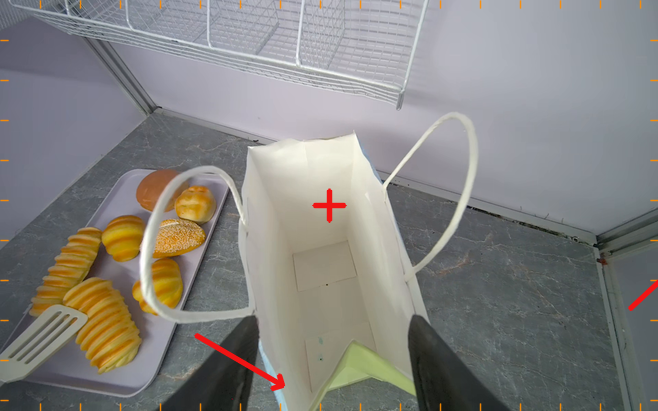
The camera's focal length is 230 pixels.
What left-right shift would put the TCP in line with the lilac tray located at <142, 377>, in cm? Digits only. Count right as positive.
-28.9

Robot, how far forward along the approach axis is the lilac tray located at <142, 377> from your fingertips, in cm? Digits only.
14.1

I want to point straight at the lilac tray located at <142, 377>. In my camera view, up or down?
down

